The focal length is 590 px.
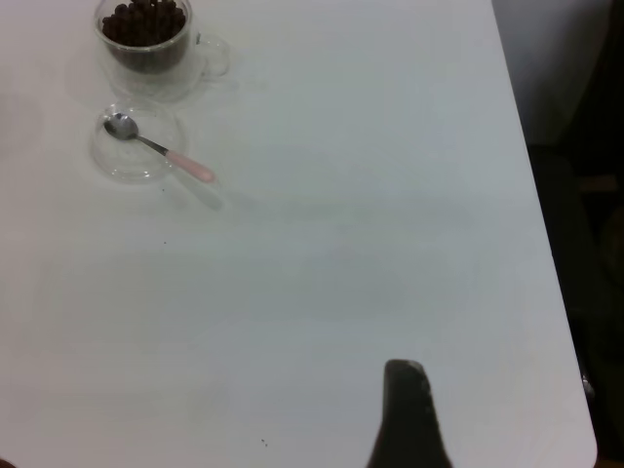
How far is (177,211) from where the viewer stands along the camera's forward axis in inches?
20.60

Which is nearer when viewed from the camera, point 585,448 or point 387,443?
point 387,443

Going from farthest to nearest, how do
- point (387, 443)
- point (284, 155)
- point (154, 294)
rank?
point (284, 155), point (154, 294), point (387, 443)

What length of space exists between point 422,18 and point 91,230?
16.34 inches

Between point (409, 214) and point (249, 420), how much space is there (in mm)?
226

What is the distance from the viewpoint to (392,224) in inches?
20.80

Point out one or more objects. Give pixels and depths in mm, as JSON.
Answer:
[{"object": "spoon", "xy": [185, 164], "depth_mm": 533}]

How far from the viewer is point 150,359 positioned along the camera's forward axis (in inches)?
18.15

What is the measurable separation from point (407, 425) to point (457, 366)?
1.291ft

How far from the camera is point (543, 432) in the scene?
0.450 m

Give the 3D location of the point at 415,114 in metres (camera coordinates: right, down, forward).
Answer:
(0.108, -0.124, 0.589)

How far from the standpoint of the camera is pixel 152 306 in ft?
1.579

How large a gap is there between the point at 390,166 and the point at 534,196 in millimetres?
135

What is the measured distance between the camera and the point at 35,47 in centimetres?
60.3

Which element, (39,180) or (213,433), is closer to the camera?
(213,433)

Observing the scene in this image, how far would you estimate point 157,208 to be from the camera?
1.719 ft

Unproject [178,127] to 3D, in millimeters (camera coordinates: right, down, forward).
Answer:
(-121, -107, 564)

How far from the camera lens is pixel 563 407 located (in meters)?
0.460
